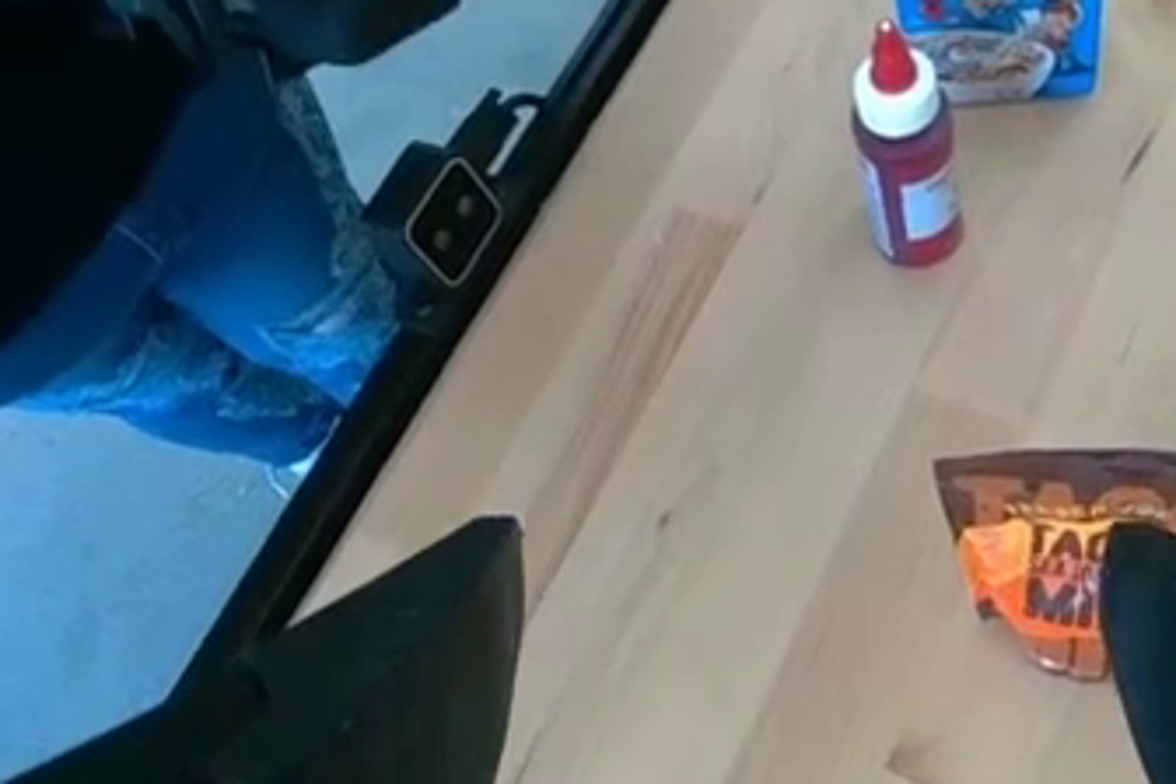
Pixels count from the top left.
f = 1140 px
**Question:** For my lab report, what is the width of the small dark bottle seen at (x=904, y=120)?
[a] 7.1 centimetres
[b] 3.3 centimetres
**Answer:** b

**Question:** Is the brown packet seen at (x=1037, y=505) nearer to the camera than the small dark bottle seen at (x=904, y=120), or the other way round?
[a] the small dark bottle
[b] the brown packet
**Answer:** b

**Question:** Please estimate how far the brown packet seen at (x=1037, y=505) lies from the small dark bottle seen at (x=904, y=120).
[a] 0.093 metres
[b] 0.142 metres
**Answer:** b

